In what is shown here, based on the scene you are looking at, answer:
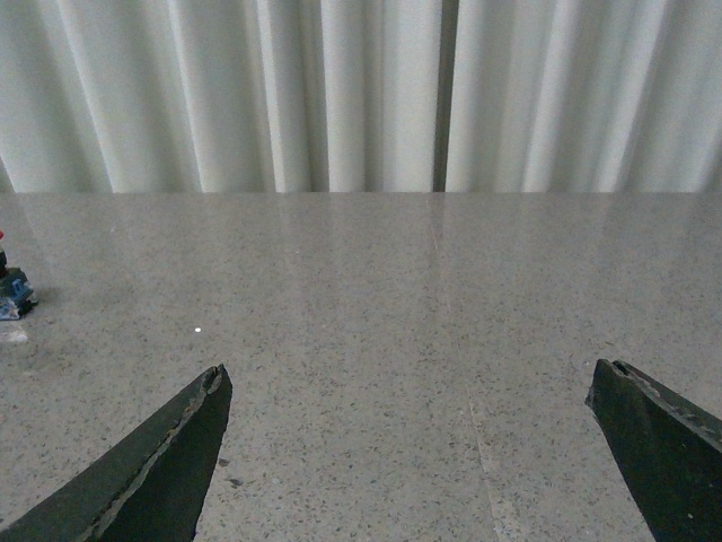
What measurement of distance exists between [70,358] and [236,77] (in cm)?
45.9

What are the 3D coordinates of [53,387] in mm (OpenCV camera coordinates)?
(-222, 81, 321)

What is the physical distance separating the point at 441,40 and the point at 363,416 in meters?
0.513

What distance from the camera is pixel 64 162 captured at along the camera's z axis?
0.699m

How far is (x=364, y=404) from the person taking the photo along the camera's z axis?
305 millimetres

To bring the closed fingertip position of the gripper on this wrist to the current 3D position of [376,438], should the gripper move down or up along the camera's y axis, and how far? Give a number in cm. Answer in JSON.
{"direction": "down", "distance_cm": 7.9}

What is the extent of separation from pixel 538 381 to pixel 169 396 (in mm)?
262

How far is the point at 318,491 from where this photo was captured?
0.250m

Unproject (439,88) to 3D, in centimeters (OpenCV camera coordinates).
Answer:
(10.9, -26.3, 62.8)

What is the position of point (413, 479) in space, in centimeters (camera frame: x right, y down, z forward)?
(3.0, 11.6, 25.6)

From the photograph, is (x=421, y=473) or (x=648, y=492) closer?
(x=648, y=492)

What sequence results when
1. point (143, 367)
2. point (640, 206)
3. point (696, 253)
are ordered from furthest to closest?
point (640, 206), point (696, 253), point (143, 367)

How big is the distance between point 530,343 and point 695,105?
0.506m

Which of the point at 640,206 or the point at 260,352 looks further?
the point at 640,206

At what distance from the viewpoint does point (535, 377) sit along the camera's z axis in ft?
1.067

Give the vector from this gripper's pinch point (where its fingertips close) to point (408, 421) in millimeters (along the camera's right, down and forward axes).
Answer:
(23, 72, 192)

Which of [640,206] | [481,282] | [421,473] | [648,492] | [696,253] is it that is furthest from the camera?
[640,206]

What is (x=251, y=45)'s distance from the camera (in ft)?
2.042

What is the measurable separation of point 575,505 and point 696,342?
0.674 feet

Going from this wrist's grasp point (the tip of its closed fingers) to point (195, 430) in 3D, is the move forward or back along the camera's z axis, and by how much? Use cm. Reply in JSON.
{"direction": "back", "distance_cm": 1.8}

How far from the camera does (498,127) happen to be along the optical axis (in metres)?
0.651

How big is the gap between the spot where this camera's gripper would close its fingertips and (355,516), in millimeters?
174

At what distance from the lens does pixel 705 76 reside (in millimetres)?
594

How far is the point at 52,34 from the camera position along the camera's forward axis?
24.23 inches

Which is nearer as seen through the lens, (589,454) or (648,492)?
(648,492)

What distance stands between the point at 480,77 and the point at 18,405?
0.605 m

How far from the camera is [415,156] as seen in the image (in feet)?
2.161
